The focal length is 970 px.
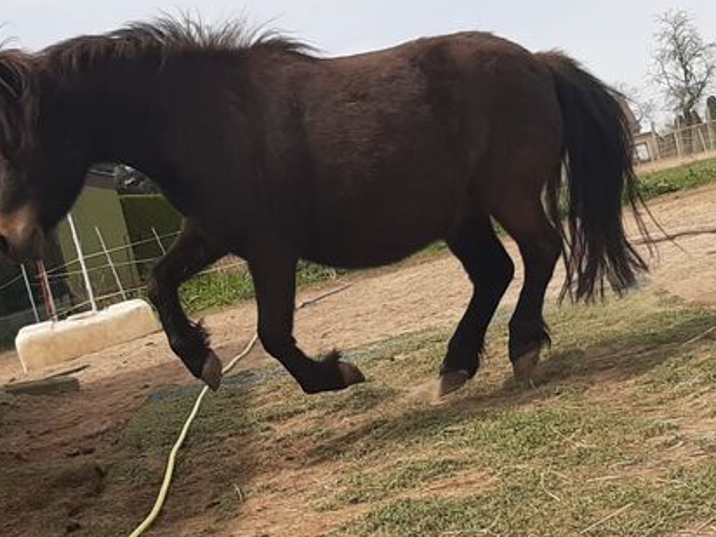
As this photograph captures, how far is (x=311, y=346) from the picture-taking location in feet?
28.5

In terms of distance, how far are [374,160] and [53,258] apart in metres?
18.2

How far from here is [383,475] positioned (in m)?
3.50

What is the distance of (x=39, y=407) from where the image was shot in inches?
341

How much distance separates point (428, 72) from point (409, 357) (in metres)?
2.05

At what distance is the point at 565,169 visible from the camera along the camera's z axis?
5.29 metres

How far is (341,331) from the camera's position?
9372 mm

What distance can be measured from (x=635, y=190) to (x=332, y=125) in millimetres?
1875

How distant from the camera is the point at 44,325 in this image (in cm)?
1354

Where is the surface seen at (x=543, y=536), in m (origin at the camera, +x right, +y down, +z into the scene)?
(0.48, 0.69, 2.55)

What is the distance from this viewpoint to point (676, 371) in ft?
13.1

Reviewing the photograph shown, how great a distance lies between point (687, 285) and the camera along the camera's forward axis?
269 inches

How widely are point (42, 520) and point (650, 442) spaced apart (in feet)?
8.13

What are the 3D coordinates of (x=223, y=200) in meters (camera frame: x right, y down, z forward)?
(-0.62, -0.31, 4.50)

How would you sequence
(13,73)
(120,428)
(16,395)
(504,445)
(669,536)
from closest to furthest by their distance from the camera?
1. (669,536)
2. (504,445)
3. (13,73)
4. (120,428)
5. (16,395)

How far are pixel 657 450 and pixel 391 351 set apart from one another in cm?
359

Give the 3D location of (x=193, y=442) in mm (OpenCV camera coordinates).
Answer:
(-847, 895, 5038)

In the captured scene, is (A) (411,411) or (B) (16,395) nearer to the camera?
(A) (411,411)

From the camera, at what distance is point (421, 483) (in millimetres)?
3291

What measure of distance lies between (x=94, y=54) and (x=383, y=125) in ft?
4.70

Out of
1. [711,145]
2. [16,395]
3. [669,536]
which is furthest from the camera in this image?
[711,145]

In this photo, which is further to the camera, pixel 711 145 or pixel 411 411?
pixel 711 145
